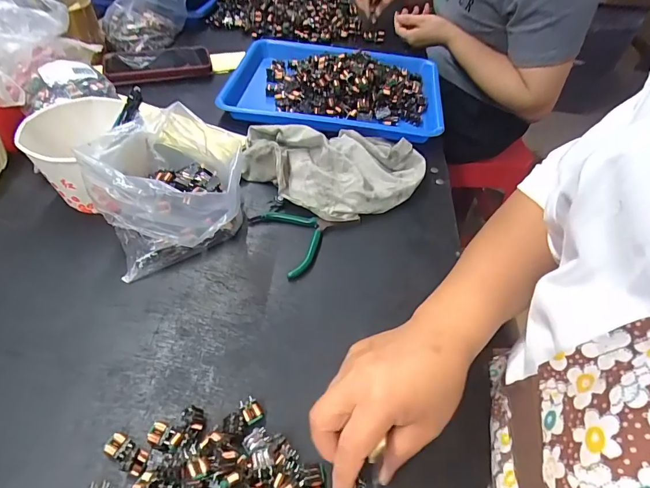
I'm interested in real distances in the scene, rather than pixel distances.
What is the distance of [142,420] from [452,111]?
2.404 feet

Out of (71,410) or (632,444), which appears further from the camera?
(71,410)

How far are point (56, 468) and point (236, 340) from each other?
154 millimetres

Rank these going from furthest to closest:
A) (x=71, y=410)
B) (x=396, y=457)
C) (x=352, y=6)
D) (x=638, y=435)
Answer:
(x=352, y=6) → (x=71, y=410) → (x=396, y=457) → (x=638, y=435)

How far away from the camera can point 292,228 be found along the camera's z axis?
45.6cm

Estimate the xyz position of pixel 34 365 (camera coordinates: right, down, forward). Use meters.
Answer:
(-0.243, 0.101, 0.337)

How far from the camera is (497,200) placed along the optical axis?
1.353m

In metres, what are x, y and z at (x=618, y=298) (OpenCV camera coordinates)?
(0.154, 0.028, 0.211)

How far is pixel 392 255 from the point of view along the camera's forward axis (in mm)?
443

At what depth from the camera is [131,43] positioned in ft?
2.214

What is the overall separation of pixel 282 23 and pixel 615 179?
688 millimetres

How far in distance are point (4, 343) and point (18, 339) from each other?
10 millimetres

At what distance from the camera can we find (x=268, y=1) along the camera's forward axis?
0.771 m

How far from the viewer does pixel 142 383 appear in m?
0.332

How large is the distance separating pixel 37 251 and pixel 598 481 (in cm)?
48.1

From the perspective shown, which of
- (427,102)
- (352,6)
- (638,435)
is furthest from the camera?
(352,6)

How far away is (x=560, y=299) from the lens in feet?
0.813

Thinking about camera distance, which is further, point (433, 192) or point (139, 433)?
point (433, 192)

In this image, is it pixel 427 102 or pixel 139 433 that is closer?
pixel 139 433

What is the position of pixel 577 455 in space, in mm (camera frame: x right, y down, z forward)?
(119, 100, 190)

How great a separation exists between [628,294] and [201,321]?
1.052ft

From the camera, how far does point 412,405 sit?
0.858 ft

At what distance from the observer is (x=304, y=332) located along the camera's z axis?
14.70 inches
